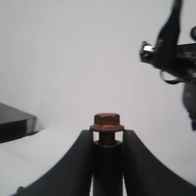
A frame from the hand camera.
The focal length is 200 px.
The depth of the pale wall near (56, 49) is 64 cm.
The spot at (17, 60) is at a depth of 69 cm.
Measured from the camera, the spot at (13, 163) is 46 cm away.
